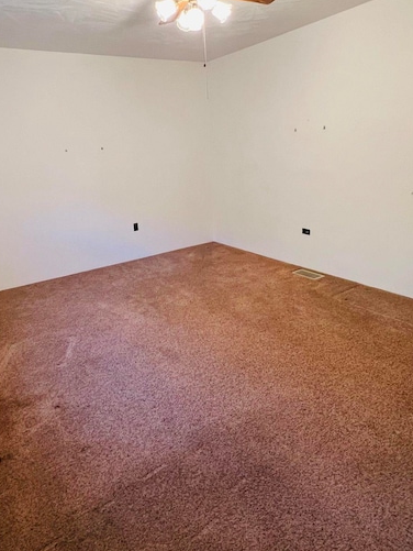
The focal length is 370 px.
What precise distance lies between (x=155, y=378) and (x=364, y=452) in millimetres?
1246

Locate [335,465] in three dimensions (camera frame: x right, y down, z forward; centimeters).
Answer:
(58, 84, 194)

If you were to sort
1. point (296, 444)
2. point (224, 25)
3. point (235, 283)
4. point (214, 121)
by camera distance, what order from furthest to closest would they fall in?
1. point (214, 121)
2. point (235, 283)
3. point (224, 25)
4. point (296, 444)

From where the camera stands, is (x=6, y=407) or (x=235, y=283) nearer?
(x=6, y=407)

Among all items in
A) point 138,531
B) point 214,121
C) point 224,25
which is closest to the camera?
point 138,531

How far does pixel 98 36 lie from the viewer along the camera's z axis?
3.21m

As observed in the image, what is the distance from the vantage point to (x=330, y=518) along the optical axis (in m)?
1.70

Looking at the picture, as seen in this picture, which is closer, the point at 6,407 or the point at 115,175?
the point at 6,407

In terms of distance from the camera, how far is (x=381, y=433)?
83.5 inches

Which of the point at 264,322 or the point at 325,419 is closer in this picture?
the point at 325,419

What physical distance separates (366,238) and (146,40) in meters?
2.93

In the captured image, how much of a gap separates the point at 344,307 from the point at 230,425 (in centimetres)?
171

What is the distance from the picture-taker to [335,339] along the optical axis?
2.96 metres

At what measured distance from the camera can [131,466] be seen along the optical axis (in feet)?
6.34

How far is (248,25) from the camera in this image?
326cm

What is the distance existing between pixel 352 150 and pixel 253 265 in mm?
1690

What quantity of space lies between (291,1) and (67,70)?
2443 millimetres

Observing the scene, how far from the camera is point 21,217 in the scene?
3921 mm

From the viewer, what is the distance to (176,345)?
295cm

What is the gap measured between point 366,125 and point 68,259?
3470 millimetres

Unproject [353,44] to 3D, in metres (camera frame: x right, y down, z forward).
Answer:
(1.32, -2.09, 3.17)

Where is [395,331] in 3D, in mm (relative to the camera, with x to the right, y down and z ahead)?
(1401, 376, 3017)

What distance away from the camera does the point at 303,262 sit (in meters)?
4.35
